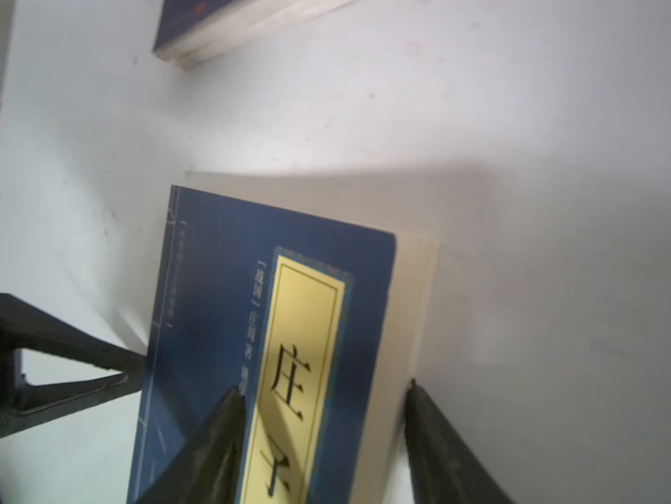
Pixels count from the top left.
Is the book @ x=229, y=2 farther from the left or right edge of the photo? Right.
Sorting the image centre and the book by x ascending, which comes first, the centre or the object? The object.
